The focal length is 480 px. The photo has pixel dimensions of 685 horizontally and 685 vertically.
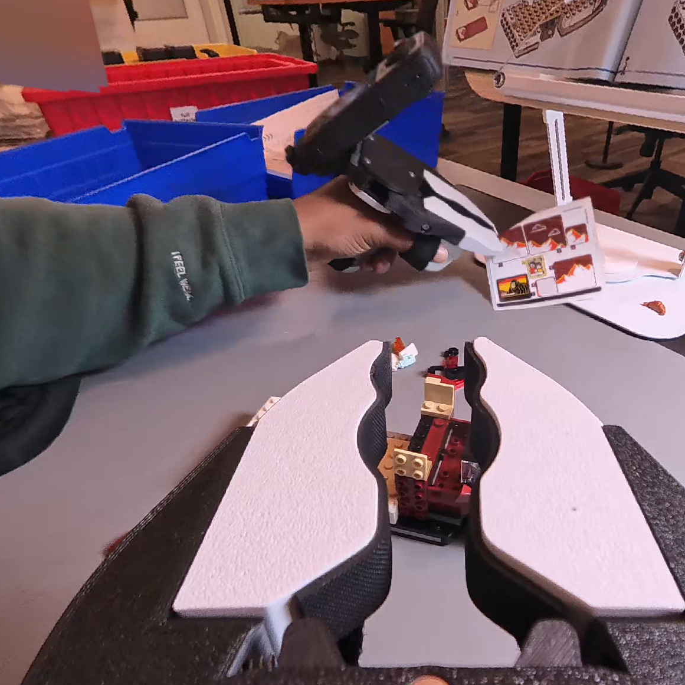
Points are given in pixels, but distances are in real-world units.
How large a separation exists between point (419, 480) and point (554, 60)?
1.133 feet

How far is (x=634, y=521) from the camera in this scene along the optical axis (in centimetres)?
6.6

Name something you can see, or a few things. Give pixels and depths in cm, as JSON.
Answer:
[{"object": "sheet", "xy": [544, 264], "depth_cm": 39.8}, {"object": "green sleeve", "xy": [48, 276], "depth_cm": 34.6}]

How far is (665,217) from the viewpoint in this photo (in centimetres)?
223.8

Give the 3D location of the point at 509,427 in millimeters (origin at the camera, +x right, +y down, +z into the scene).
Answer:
(34, 17, 89)

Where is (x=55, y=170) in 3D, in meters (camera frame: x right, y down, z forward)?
(-0.309, -0.190, 0.623)

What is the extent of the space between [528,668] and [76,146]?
2.368 feet

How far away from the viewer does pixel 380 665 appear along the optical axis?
0.19 meters

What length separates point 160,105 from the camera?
815 millimetres

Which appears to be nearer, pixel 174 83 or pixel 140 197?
pixel 140 197

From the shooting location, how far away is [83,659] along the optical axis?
0.06m

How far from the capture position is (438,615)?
202 millimetres

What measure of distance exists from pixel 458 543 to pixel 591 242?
0.928 feet

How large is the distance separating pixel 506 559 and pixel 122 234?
1.173 ft

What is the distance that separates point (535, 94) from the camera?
37.0 centimetres

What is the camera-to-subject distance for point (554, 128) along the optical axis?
1.383 ft
